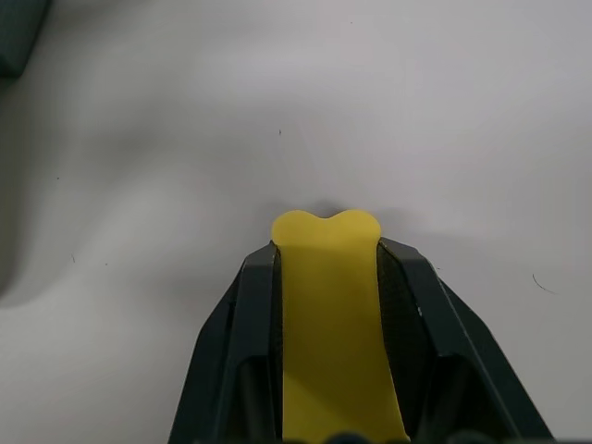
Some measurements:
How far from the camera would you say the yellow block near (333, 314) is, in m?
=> Around 0.088 m.
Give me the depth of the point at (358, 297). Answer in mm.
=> That's 89 mm.
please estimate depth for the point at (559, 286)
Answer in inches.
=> About 4.1 in from the camera.
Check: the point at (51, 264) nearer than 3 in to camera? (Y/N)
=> N
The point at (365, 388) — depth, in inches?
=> Looks like 3.3 in.
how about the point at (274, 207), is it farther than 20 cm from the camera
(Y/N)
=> N
